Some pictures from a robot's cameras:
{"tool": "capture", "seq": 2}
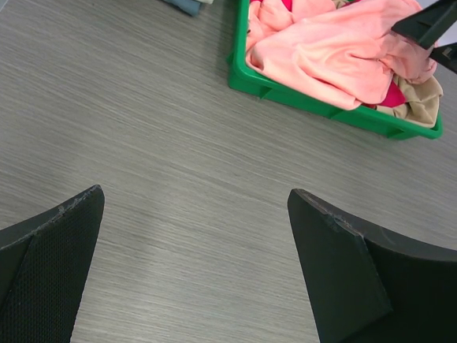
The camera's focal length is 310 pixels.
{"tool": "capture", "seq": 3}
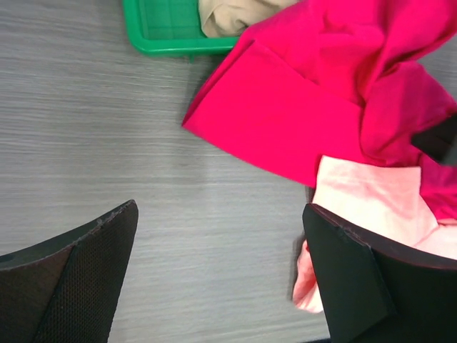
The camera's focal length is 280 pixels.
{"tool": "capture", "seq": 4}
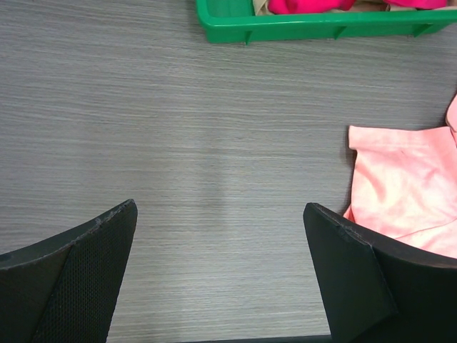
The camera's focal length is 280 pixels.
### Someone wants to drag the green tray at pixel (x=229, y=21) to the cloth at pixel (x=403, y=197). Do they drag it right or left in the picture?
Right

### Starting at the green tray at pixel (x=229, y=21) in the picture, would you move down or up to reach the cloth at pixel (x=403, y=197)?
Down

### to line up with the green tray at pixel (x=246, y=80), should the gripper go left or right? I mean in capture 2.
Right

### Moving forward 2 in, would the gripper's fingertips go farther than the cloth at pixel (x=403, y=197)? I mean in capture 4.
No

